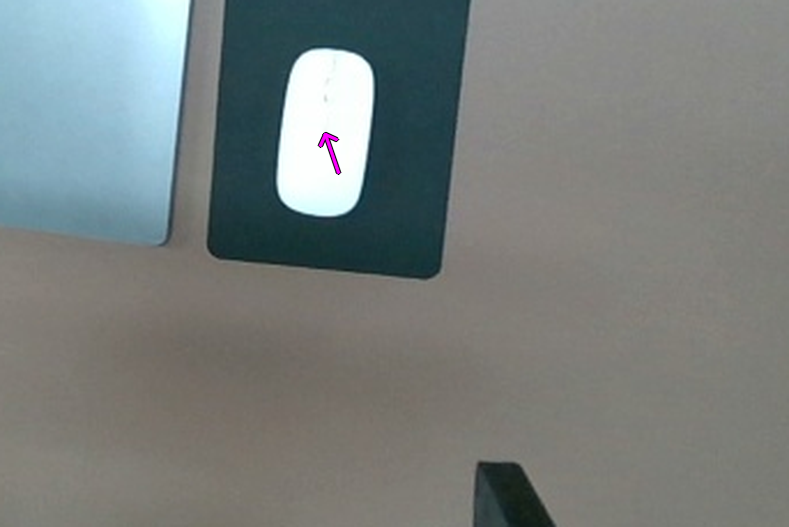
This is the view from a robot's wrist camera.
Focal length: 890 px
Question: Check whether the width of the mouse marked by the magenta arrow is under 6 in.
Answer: Yes.

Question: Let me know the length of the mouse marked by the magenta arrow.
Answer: 4.4 in.

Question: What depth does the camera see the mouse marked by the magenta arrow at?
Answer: 23.8 in.

